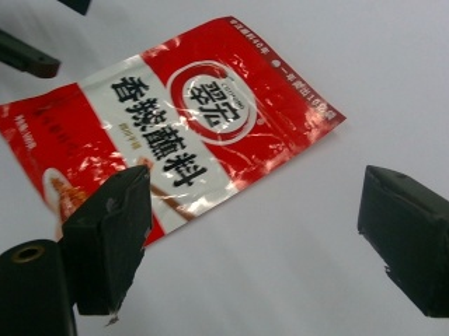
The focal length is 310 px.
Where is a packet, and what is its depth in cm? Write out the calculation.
Location: (202, 109)
Opposite edges: (36, 188), (305, 82)
Span in pixels = √((305 - 36)² + (188 - 82)²) = 289 px
Physical span ≈ 21.9 cm
Depth = focal length · physical span / span in pixels = 310 · 21.9 / 289 = 23.5 cm
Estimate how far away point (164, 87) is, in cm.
25.1
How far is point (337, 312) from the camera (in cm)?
19.4
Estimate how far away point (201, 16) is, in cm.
29.9
